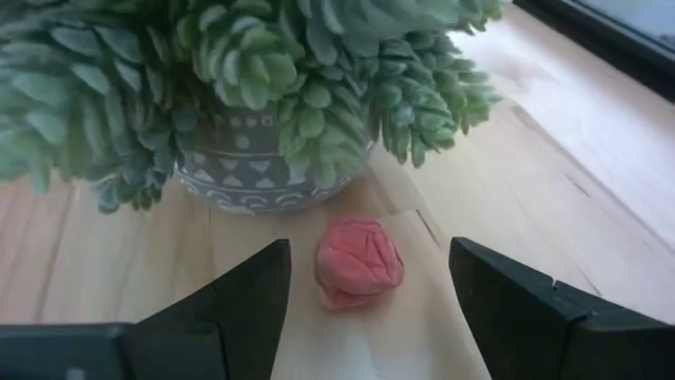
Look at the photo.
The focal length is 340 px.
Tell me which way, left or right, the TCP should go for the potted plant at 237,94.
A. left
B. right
A
